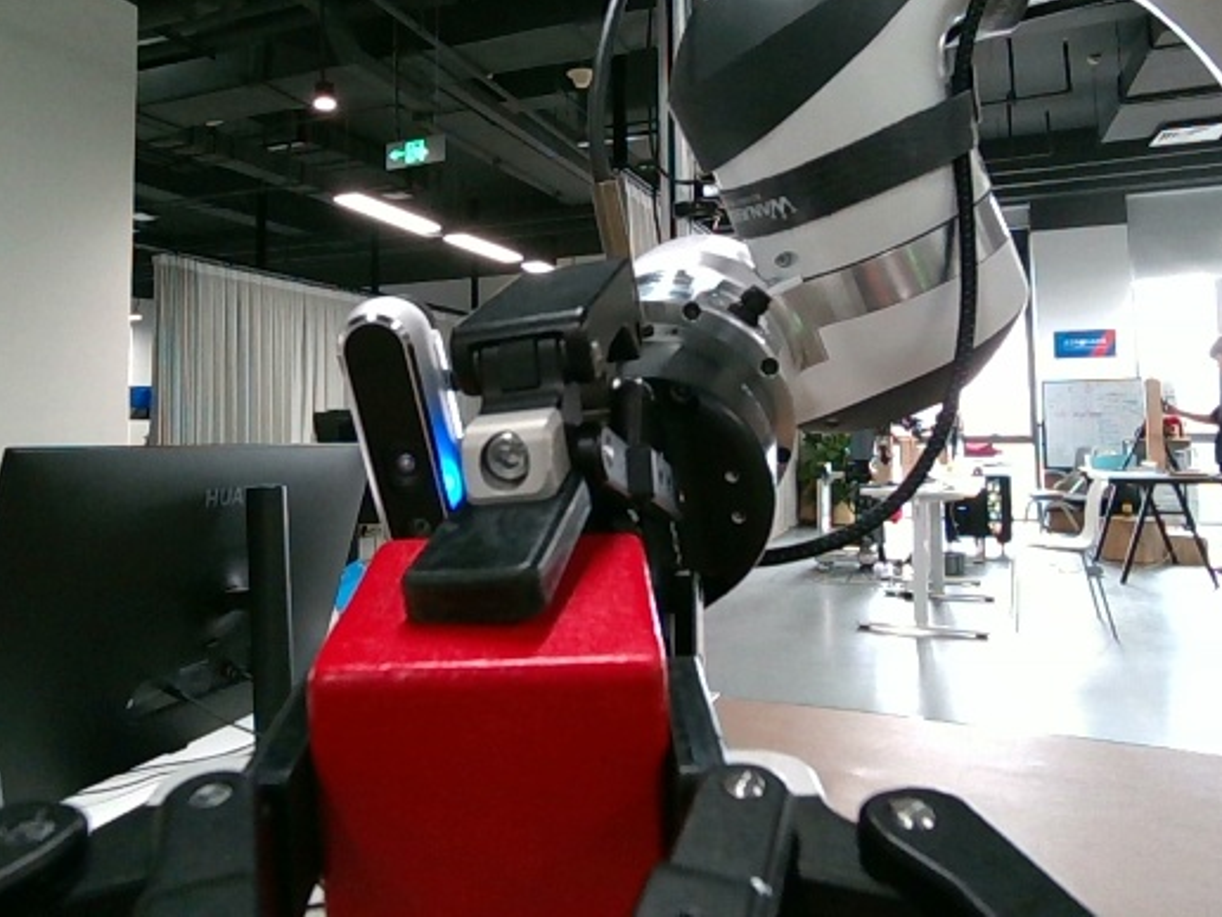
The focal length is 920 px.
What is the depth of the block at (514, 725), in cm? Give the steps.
True span ≈ 4.7 cm
Opposite edges: (309, 725), (669, 725)
Span in the image = 669 - 309 = 360 px
Depth = focal length * true span / span in the image = 920 * 4.7 / 360 = 12.0 cm
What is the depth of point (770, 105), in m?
0.301
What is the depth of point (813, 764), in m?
1.043
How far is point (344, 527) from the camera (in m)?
1.178
